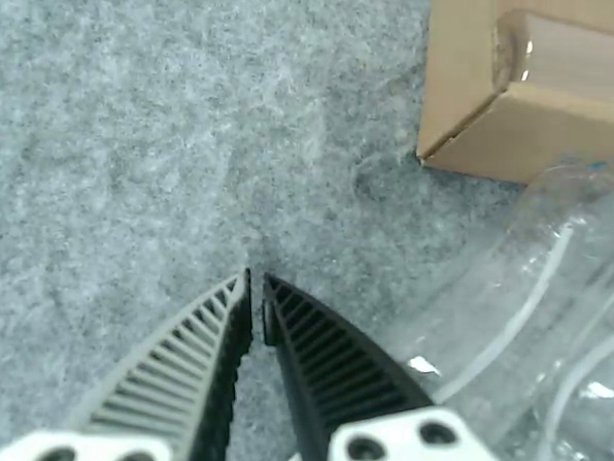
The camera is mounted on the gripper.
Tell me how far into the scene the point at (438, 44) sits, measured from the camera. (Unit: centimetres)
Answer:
19.5
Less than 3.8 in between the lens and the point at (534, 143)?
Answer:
No
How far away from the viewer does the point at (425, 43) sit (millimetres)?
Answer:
204
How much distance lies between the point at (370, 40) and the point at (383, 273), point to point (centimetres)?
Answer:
10.1
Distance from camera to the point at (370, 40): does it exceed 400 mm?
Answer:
No
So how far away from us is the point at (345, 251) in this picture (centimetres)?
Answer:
18.1
